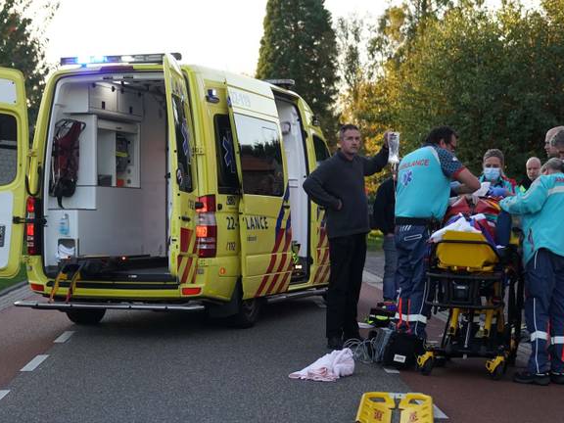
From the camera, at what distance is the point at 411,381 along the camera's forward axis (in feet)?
26.1

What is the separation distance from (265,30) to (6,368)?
57.7 metres

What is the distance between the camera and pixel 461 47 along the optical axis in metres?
33.0

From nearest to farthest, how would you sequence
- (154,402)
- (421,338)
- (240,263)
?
(154,402) < (421,338) < (240,263)

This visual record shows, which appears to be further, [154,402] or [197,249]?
[197,249]

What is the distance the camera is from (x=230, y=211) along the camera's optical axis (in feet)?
34.1

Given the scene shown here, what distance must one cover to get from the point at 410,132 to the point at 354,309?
26.4 m

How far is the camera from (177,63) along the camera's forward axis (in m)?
9.83

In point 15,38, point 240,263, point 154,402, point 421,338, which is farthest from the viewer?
point 15,38

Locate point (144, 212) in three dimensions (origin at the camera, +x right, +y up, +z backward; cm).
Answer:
(-170, -2, -1231)

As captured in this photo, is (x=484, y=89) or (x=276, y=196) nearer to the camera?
(x=276, y=196)

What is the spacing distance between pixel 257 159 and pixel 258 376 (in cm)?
351

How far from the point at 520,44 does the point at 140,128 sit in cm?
2183

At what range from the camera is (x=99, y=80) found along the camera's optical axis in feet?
34.4

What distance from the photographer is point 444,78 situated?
109 ft

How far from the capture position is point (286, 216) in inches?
458

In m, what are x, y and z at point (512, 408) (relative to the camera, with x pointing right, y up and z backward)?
(1.60, -1.37, -6.97)

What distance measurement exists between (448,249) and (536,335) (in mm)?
958

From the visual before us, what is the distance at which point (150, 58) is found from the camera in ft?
32.6

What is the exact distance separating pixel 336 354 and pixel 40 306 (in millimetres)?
3450

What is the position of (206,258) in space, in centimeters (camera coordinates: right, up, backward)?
(-76, -46, -992)

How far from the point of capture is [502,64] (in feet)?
103

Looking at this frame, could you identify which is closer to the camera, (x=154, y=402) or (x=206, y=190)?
(x=154, y=402)
